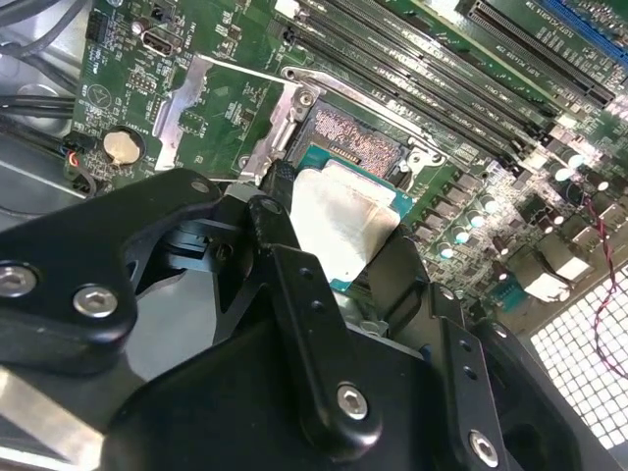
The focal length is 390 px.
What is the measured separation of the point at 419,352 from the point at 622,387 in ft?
0.55

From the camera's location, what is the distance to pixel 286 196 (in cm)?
12.5

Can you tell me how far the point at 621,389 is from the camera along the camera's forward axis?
195mm

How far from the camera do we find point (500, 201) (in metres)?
0.24

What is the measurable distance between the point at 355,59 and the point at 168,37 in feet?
0.30

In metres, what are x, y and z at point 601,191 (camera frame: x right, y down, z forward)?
(0.169, -0.024, 0.225)

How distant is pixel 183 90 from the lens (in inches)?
6.21

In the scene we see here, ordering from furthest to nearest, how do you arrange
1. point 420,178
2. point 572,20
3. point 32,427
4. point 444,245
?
1. point 444,245
2. point 420,178
3. point 572,20
4. point 32,427

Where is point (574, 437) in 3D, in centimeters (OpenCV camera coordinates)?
(5.7, 4.5, 8.4)

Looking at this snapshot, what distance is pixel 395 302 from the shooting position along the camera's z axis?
0.420 ft

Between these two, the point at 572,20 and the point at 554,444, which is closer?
the point at 554,444

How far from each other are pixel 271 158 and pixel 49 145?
0.464ft

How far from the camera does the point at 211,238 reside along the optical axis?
10.4cm

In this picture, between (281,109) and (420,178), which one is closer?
(281,109)

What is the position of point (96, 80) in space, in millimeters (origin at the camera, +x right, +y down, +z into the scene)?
(-113, -80, 202)

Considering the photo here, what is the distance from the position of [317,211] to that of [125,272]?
0.08 meters

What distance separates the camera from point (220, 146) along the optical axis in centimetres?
22.1

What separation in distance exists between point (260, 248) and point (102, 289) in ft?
0.13

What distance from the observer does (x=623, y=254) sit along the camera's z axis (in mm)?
219

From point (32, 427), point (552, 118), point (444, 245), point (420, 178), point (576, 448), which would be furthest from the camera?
point (444, 245)

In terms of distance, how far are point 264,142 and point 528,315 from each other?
0.679 feet

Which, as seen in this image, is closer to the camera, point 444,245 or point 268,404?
point 268,404

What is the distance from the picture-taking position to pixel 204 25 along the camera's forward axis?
0.18 meters
